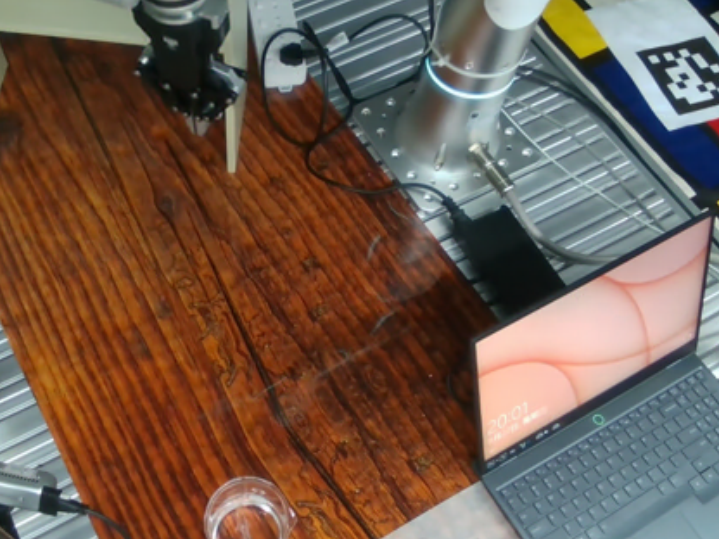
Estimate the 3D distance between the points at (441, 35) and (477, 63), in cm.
6.0
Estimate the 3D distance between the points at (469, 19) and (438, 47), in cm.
7.9
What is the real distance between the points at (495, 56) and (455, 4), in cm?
8.4
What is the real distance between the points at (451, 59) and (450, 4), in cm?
7.1
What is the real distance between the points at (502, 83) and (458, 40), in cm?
10.1
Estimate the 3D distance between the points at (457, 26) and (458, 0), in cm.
3.2
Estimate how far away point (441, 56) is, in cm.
105.4
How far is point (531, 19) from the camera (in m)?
0.975
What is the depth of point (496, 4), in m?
0.931
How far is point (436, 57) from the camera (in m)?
1.067
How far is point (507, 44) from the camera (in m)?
0.996
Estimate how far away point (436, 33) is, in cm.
105.1
